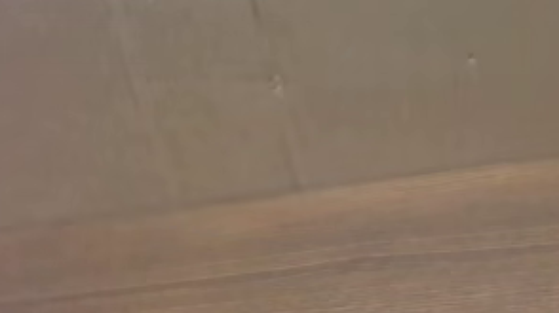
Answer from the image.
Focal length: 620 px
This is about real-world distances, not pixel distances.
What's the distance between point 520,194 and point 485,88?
113 millimetres
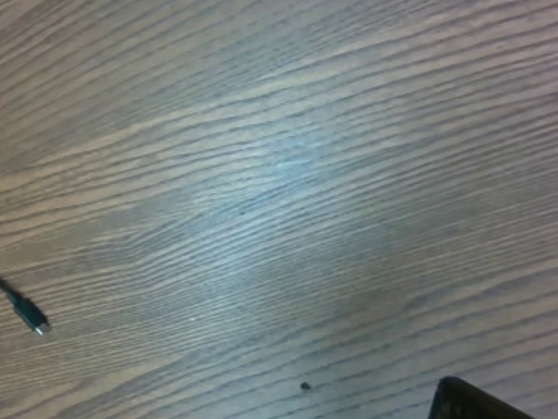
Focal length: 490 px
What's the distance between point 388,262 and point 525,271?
79 millimetres
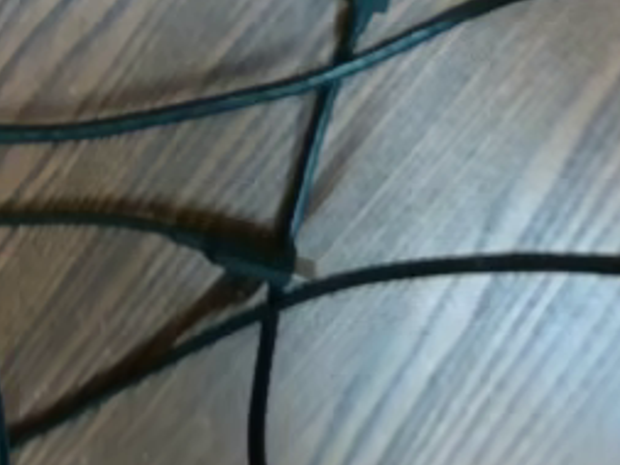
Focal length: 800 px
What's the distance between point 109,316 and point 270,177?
61 millimetres
